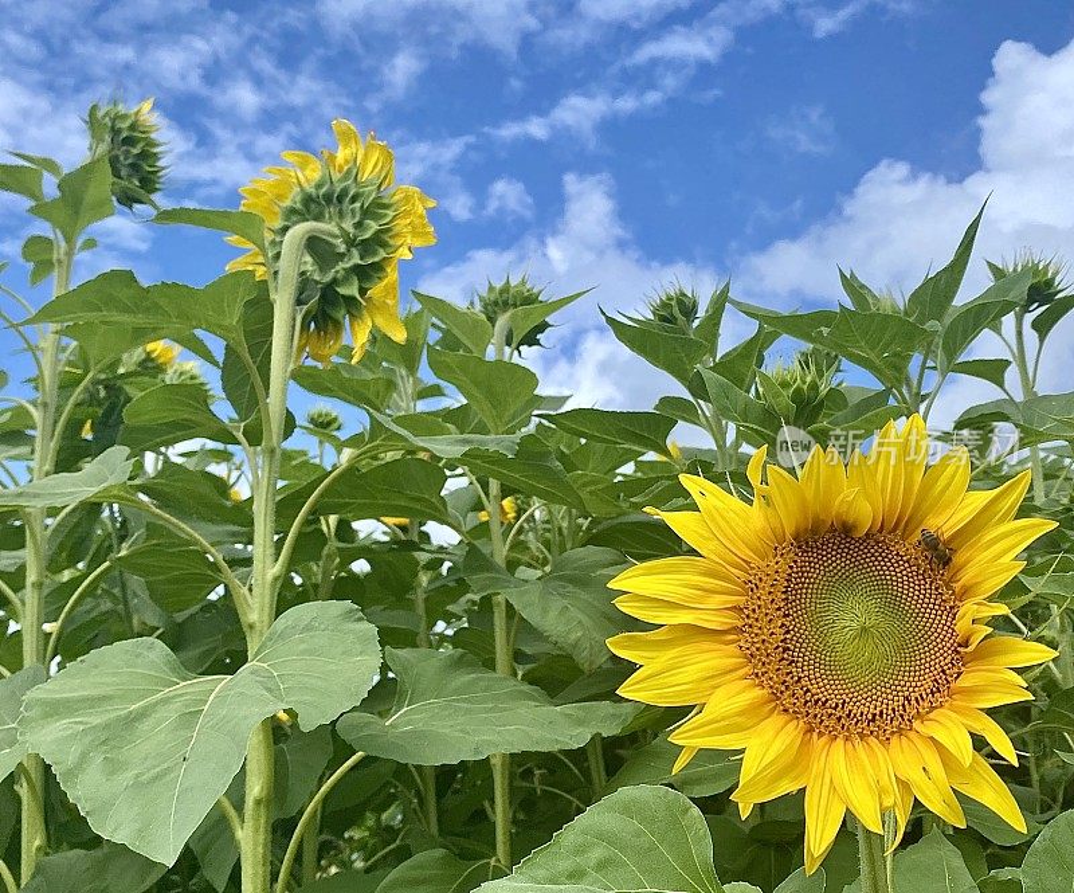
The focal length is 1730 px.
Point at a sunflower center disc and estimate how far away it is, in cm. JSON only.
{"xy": [853, 633], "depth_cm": 69.1}
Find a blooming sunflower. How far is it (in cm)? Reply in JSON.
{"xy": [842, 634], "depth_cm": 69.2}
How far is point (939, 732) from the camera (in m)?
0.664
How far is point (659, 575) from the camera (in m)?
0.705
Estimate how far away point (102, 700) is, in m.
0.707
